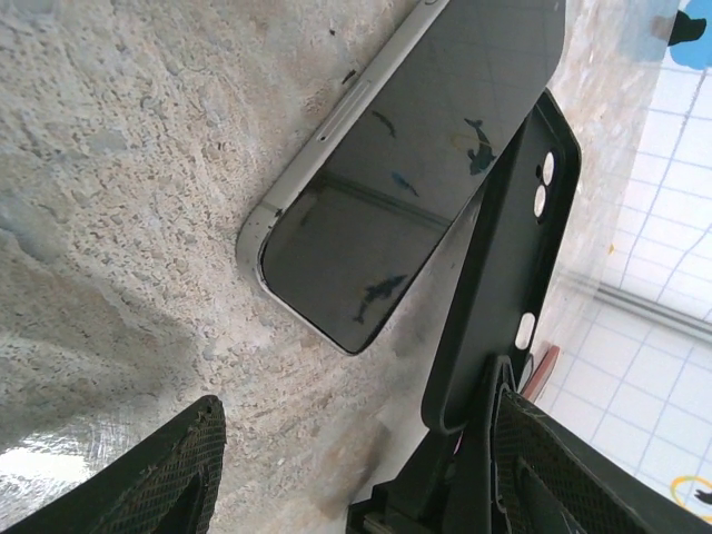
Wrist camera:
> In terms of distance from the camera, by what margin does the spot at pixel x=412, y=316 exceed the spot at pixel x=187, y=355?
3.6 inches
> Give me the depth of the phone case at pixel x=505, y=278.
8.0 inches
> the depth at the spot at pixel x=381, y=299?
5.5 inches
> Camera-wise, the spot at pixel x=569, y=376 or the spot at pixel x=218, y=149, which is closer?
the spot at pixel x=218, y=149
